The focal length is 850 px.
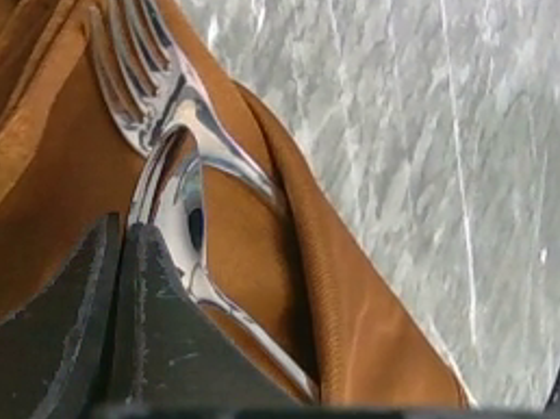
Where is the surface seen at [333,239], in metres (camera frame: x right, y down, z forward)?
(0.014, 0.008, 0.236)

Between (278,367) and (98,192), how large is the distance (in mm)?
76

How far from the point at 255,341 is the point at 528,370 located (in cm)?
26.0

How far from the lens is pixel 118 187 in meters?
0.179

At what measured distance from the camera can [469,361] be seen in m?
0.376

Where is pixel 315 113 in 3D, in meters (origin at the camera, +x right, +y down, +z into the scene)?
(0.010, -0.029, 0.258)

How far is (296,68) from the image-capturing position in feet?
0.812

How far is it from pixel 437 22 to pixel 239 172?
142 mm

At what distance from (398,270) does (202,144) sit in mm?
134

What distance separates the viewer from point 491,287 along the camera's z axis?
0.387 m

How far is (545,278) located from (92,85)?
0.332 metres

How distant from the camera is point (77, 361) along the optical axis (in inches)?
3.37

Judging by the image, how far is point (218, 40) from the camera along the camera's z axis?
0.217 meters

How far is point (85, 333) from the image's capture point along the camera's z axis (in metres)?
0.093

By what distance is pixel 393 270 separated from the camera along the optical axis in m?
0.311

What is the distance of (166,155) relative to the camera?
0.181 m

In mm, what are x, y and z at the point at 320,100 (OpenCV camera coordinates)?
(12, -33, 259)

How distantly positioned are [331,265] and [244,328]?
0.113 feet
